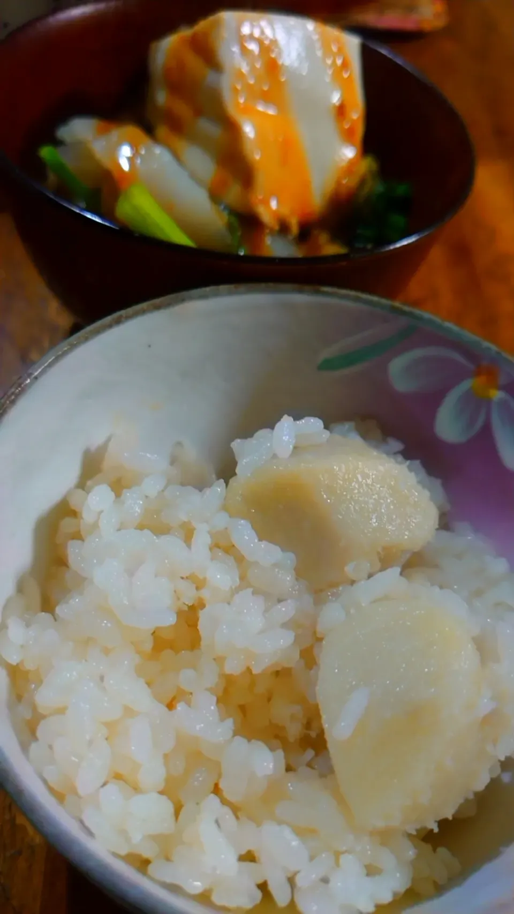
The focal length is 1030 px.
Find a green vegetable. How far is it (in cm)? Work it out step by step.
Pixel: (148, 217)
Edges: (120, 195), (195, 247)
Size in the image = sqrt((195 - 120)**2 + (247 - 195)**2) = 91 px
Physical size ~ 2.2 cm
Distance = focal length * physical size / size in the image = 1030 * 2.2 / 91 = 24.9 cm
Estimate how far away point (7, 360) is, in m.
0.276
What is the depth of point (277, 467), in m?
0.218
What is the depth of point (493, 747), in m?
0.198
